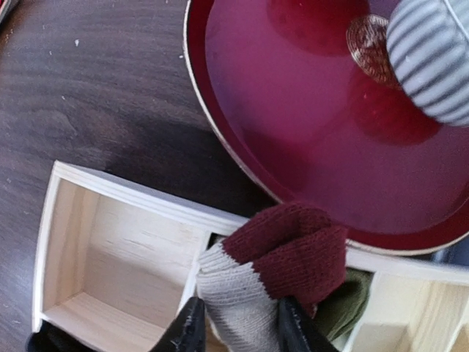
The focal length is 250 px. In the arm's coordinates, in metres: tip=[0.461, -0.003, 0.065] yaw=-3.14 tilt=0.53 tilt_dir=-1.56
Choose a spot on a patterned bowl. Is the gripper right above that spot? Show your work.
Patterned bowl: pixel (427, 45)
Spot straight below the gripper: (241, 308)
Gap right in the picture ~ 0.107 m
Gap up in the picture ~ 0.125 m
Picture right, in the arm's axes = (cos(yaw), sin(yaw)) = (cos(-3.14), sin(-3.14)) = (-1.000, -0.002)
Picture up, in the arm's axes = (-sin(yaw), cos(yaw)) = (0.002, -1.000)
Move = gap right * picture right + gap up * picture up = 0.107 * (-1.000, -0.002) + 0.125 * (0.002, -1.000) = (-0.107, -0.125) m
Goal = tip + move = (0.461, -0.003) + (-0.107, -0.125) = (0.354, -0.128) m
Length of the move = sqrt((-0.107)**2 + (-0.125)**2) = 0.165 m
Lined up (within 0.02 m)? 0.165 >= 0.02, so no
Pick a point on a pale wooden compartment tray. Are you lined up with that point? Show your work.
Pale wooden compartment tray: pixel (121, 243)
Spot straight below the gripper: (241, 308)
Gap right in the picture ~ -0.079 m
Gap up in the picture ~ 0.018 m
Picture right, in the arm's axes = (cos(yaw), sin(yaw)) = (cos(-3.14), sin(-3.14)) = (-1.000, -0.002)
Picture up, in the arm's axes = (-sin(yaw), cos(yaw)) = (0.002, -1.000)
Move = gap right * picture right + gap up * picture up = -0.079 * (-1.000, -0.002) + 0.018 * (0.002, -1.000) = (0.079, -0.018) m
Goal = tip + move = (0.461, -0.003) + (0.079, -0.018) = (0.540, -0.021) m
Length of the move = sqrt(0.079**2 + (-0.018)**2) = 0.081 m
Lined up (within 0.02 m)? 0.081 >= 0.02, so no
